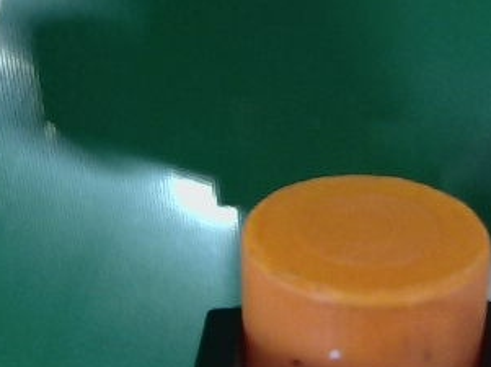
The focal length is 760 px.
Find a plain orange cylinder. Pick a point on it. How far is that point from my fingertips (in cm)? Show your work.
Where the fingertips would meet: at (356, 349), depth ≈ 16.0 cm
Plain orange cylinder: at (364, 266), depth ≈ 13.1 cm
Ahead = object depth − fingertip depth = 13.1 − 16.0 = -2.9 cm
Right of the fingertips ≈ -0.1 cm
Down from the fingertips ≈ -2.5 cm
Total distance = √(ahead² + right² + down²) = √((-2.9)² + (-0.1)² + (-2.5)²) = 3.8 cm
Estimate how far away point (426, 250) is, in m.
0.136
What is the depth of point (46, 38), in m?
0.198
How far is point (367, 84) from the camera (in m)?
0.206
